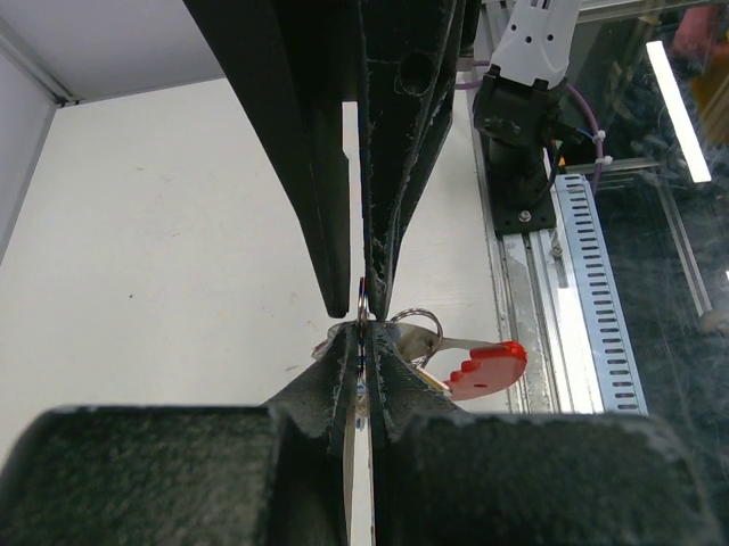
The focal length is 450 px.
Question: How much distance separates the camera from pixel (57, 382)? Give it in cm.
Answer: ~56.0cm

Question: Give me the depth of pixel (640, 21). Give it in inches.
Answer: ~24.2in

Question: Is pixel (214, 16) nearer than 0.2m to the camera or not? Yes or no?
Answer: Yes

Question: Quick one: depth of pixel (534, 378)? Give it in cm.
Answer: ~45.4cm

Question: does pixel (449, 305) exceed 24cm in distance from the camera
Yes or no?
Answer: Yes

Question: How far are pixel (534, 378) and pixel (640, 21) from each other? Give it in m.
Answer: ~0.532m

